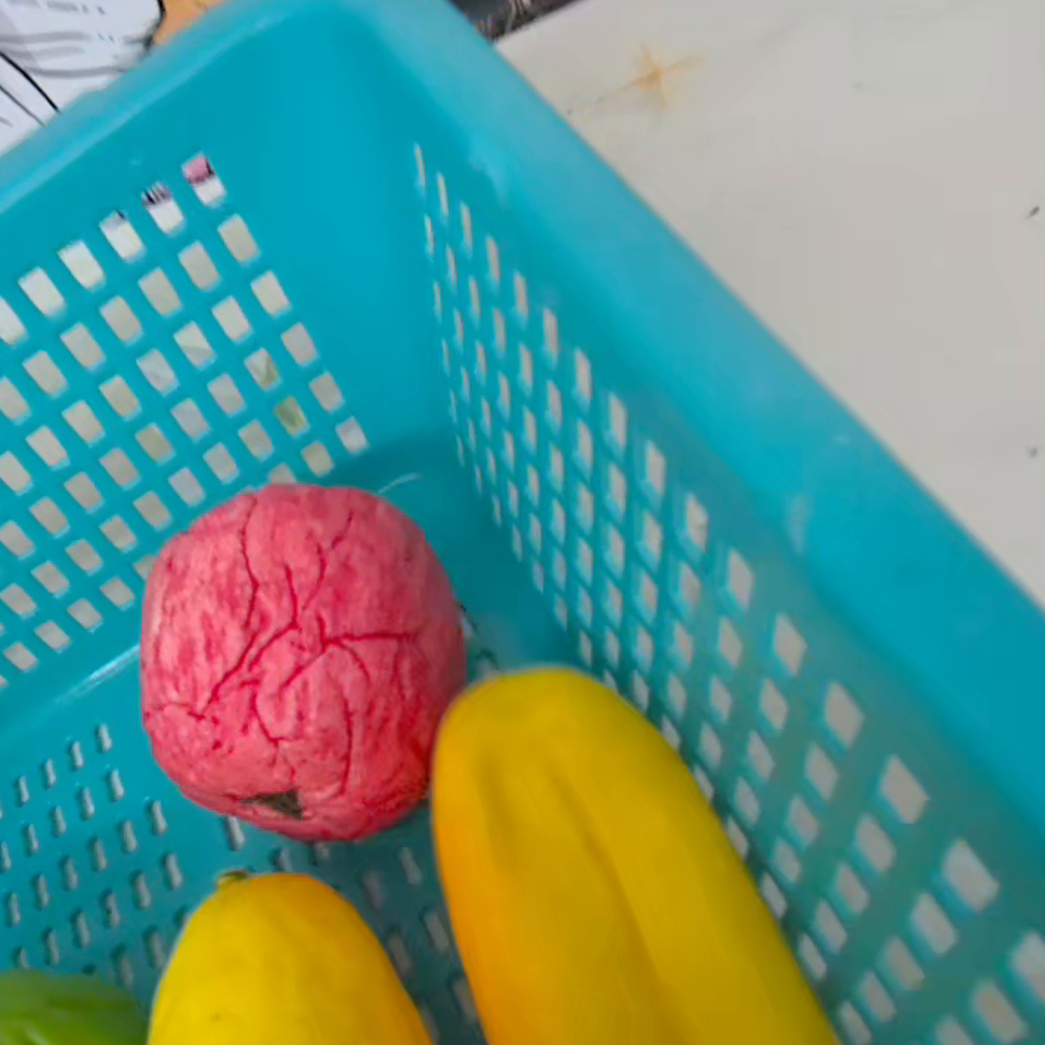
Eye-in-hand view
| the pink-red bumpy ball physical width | 0.064 m |
